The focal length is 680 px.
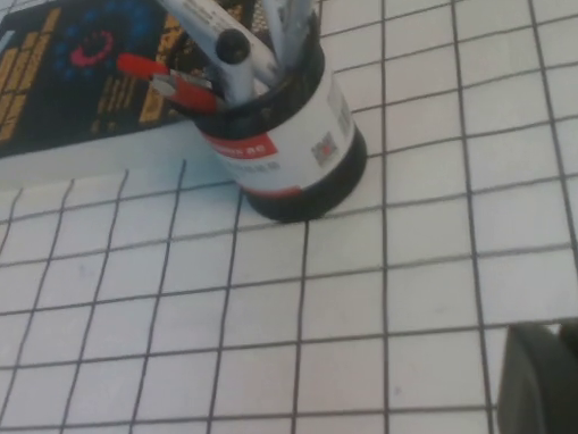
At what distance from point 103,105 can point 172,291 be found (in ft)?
0.522

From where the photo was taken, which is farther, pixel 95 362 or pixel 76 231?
pixel 76 231

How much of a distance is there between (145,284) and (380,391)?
0.172 m

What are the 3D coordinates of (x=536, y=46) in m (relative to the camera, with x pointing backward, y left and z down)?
(-0.418, -0.148, -0.102)

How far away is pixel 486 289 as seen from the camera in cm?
34.3

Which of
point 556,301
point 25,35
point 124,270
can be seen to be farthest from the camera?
point 25,35

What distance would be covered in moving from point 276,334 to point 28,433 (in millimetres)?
160

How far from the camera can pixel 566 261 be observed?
33.5 centimetres

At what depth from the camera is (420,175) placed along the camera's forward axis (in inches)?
15.65

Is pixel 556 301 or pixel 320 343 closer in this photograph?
pixel 556 301

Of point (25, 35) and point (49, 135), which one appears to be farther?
point (25, 35)

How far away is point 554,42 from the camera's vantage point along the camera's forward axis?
0.414m

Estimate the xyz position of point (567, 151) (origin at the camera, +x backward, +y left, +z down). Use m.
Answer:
(-0.370, -0.148, -0.035)

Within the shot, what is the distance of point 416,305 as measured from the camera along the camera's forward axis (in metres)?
0.353

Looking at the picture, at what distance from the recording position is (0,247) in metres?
0.505

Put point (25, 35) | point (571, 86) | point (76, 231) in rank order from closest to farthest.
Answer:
point (571, 86)
point (76, 231)
point (25, 35)

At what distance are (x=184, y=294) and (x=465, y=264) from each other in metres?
0.167

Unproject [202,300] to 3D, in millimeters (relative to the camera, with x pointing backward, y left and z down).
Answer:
(-407, 51, 50)

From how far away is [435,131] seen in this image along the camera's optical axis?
412mm

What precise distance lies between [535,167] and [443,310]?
9.5 cm

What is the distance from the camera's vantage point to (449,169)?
1.286ft

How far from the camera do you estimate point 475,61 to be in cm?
43.0

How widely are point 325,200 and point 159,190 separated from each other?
133 mm
